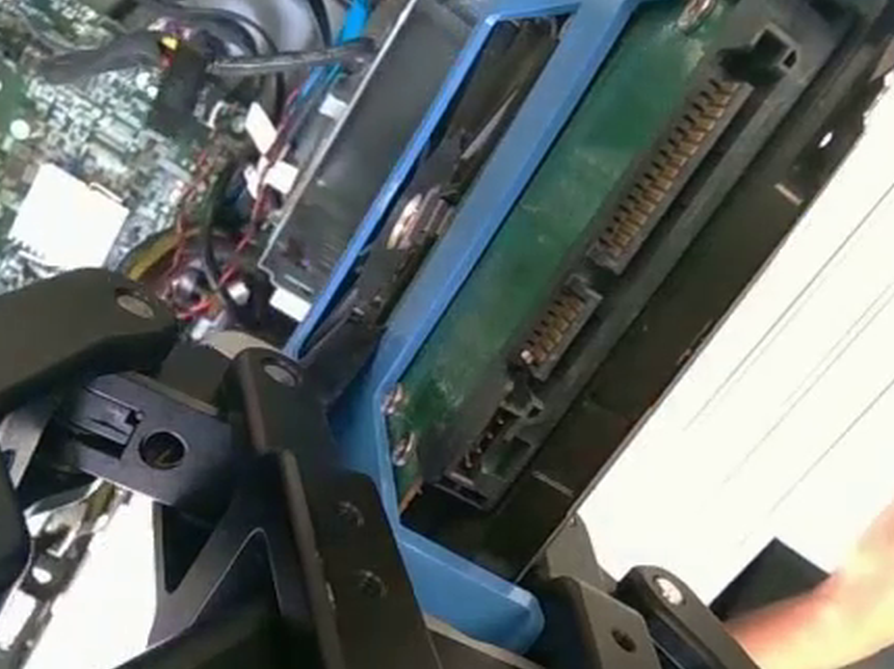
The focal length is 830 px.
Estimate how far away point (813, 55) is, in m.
0.102
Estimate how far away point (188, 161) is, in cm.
40.5
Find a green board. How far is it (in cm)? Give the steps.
Position in the image: (641, 88)
Endpoints: (411, 444), (678, 30)
Apparent size = √((678 - 411)² + (444 - 30)²) = 493 px
Real size ≈ 6.9 cm
Depth = focal length × real size / apparent size = 830 × 6.9 / 493 = 11.6 cm
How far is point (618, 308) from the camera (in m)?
0.112
